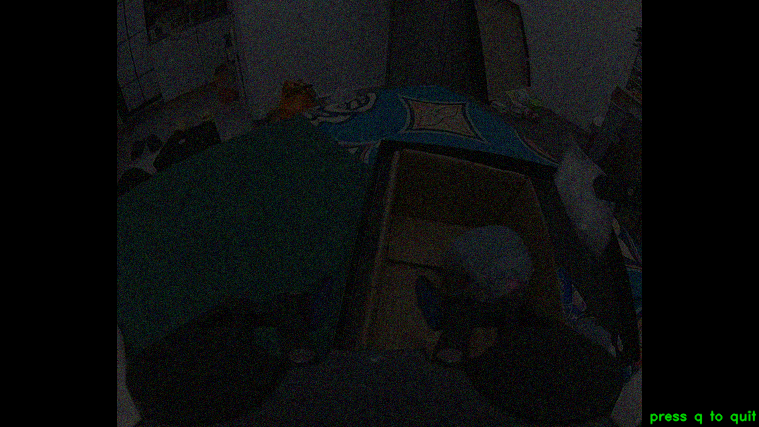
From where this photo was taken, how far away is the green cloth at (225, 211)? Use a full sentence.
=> The picture puts the green cloth at (225, 211) at a depth of 0.319 m.
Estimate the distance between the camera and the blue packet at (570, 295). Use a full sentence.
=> Looking through the camera, the blue packet at (570, 295) is about 0.224 m away.
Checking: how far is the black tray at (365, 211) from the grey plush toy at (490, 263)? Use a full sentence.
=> From the black tray at (365, 211) to the grey plush toy at (490, 263) it is 0.159 m.
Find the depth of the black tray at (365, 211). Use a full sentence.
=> Looking through the camera, the black tray at (365, 211) is about 0.297 m away.
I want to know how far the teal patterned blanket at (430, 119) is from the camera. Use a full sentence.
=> The scene depth at the teal patterned blanket at (430, 119) is 0.500 m.
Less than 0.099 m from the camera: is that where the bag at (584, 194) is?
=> no
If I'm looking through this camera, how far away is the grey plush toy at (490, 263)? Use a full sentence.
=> In camera coordinates, the grey plush toy at (490, 263) has a depth of 0.184 m.
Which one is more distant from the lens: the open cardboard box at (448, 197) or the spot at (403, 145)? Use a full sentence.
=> When the open cardboard box at (448, 197) and the spot at (403, 145) are compared by camera distance, the farther is the spot at (403, 145).
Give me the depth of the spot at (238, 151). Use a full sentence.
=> Measured from the camera, the spot at (238, 151) is 0.412 m away.
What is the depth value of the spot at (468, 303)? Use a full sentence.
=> From where the picture was taken, the spot at (468, 303) is about 0.090 m away.
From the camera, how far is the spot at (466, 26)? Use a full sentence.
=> By my estimate, the spot at (466, 26) is 0.572 m from the camera.
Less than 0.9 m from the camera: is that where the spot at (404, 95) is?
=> yes
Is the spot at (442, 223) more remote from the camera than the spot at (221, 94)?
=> no
